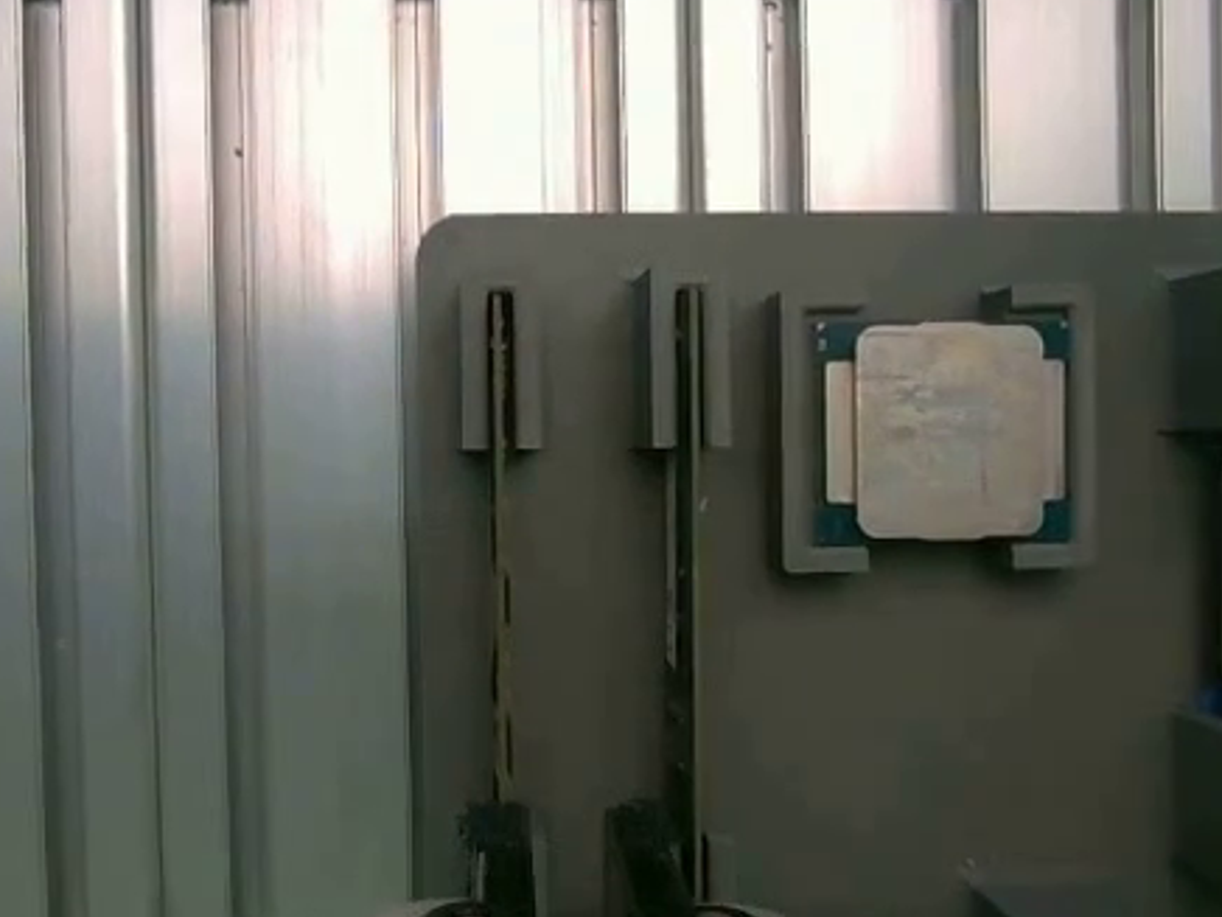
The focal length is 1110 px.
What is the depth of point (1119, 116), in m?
0.242
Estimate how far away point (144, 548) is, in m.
0.238
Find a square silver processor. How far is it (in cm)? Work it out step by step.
Pixel: (957, 408)
Opposite edges: (947, 323), (947, 539)
Size in the image = 539 - 323 = 216 px
Physical size ≈ 4.3 cm
Depth = focal length × physical size / size in the image = 1110 × 4.3 / 216 = 22.1 cm
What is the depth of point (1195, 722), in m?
0.229
